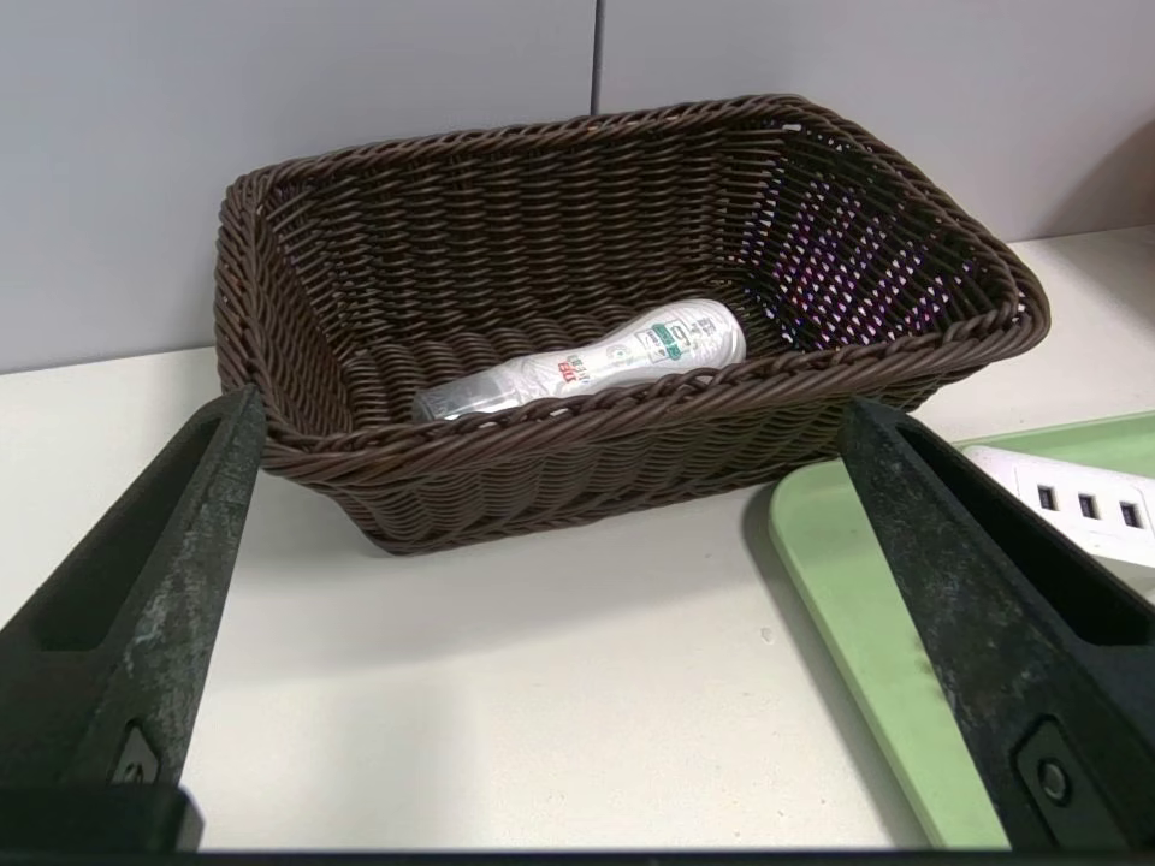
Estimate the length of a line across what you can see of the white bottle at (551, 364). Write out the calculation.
Real size ≈ 14.7 cm
Edge pixels: (419, 392), (739, 326)
Size in the image = √((739 - 419)² + (392 - 326)²) = 327 px
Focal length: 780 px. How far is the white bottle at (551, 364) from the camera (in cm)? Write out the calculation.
Depth = focal length × real size / size in the image = 780 × 14.7 / 327 = 35.1 cm
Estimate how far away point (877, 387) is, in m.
0.269
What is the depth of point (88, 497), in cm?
36.3
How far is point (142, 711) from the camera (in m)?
0.074
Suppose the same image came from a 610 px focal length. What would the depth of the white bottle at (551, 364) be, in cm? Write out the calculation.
Depth = focal length × real size / size in the image = 610 × 14.7 / 327 = 27.4 cm
